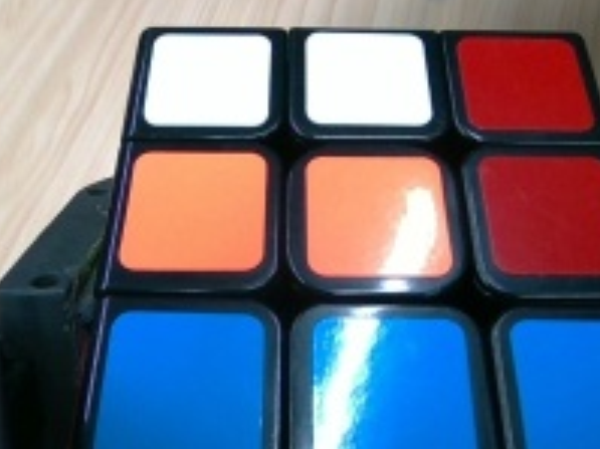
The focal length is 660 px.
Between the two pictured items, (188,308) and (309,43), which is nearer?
(188,308)

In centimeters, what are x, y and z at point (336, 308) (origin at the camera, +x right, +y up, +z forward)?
(0.4, -1.0, 7.5)

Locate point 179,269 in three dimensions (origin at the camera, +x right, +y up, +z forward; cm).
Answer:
(-1.4, -0.5, 7.7)

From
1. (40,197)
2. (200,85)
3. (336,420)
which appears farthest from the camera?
(40,197)

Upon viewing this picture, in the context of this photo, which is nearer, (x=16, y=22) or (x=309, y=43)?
(x=309, y=43)

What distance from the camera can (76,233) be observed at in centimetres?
8.7

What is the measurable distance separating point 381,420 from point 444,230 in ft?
0.082

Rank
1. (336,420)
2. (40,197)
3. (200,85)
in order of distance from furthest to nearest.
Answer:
(40,197), (200,85), (336,420)

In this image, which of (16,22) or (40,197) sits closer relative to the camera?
(40,197)

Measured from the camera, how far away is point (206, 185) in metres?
0.083

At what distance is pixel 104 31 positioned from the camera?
1.068ft

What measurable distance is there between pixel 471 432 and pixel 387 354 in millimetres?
12

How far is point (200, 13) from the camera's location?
0.314 metres

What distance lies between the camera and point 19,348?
0.245 feet

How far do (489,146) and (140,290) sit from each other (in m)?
0.048

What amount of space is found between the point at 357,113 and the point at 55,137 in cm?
23.4

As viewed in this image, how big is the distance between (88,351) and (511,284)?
49 millimetres

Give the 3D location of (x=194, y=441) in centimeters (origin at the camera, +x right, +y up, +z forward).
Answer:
(-1.1, -2.2, 6.7)

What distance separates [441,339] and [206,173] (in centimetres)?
3.6

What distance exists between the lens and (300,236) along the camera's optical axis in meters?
0.080

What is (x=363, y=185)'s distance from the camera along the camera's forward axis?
0.274ft

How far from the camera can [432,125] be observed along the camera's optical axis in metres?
0.088

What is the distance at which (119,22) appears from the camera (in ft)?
1.071
